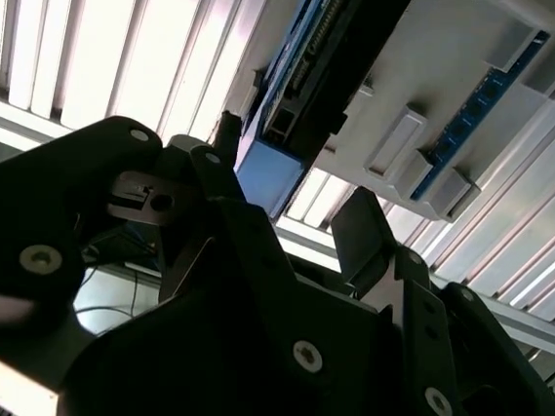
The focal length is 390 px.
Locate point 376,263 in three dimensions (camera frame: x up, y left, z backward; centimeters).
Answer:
(-1.8, -3.2, -12.8)

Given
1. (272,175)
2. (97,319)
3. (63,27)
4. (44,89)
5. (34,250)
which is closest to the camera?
(34,250)

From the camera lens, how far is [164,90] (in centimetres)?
28.2

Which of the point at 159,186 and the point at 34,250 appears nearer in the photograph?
the point at 34,250

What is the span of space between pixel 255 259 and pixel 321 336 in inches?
0.80

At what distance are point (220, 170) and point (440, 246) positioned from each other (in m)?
0.300

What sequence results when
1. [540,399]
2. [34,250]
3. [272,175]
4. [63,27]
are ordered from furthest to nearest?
[63,27] > [272,175] > [540,399] > [34,250]

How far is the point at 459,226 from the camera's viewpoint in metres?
0.346

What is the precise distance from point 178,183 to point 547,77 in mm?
269

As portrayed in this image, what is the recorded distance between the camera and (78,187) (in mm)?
82

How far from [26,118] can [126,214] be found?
0.260 m

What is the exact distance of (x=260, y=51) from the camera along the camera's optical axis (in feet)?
0.865

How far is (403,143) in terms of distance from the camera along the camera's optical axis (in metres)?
0.288

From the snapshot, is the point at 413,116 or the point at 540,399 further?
the point at 413,116

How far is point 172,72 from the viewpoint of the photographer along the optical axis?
0.903 feet

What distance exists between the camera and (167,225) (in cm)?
10.8

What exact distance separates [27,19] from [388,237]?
28.0 centimetres

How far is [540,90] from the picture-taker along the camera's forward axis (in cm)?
25.8

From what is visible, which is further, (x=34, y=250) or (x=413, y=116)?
(x=413, y=116)

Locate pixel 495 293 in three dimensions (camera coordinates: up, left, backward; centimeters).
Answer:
(-8.6, -21.9, -39.3)

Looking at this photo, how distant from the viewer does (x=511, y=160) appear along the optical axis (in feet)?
1.019

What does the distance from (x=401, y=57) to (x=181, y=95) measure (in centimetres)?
15.9

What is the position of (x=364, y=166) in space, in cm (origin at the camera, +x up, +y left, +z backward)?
(3.3, -6.8, -30.4)
